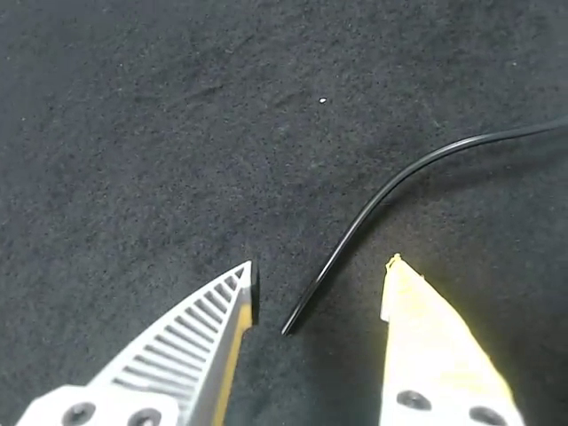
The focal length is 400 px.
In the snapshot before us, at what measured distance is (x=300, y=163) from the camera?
0.152m

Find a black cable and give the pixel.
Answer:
[367, 208]

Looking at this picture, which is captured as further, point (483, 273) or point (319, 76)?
point (319, 76)

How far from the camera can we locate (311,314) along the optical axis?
0.459 feet

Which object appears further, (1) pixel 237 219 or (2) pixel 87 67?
(2) pixel 87 67

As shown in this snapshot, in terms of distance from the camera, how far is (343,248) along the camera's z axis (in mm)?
141

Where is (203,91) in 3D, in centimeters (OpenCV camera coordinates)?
(-2.9, -4.8, 16.6)

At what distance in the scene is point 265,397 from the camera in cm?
13.7

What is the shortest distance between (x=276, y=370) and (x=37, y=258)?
106mm

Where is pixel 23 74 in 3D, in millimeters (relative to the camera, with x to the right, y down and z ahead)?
(-114, -61, 184)

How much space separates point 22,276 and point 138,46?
10.7 cm

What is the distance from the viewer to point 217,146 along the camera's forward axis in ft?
0.523

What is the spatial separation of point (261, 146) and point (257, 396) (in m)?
0.090

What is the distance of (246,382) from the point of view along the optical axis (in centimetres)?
13.9

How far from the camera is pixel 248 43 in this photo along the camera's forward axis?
0.167m

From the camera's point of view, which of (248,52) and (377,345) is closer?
(377,345)

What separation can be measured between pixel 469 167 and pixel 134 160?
127 millimetres

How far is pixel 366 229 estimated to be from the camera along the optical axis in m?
0.143
